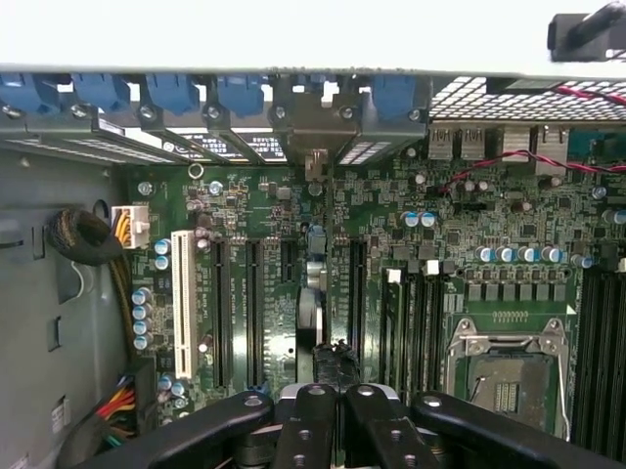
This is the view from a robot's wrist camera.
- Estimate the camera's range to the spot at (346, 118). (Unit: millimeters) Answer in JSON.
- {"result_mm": 117}
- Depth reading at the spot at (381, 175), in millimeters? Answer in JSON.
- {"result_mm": 226}
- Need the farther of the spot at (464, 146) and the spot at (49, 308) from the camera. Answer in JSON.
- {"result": "spot at (464, 146)"}
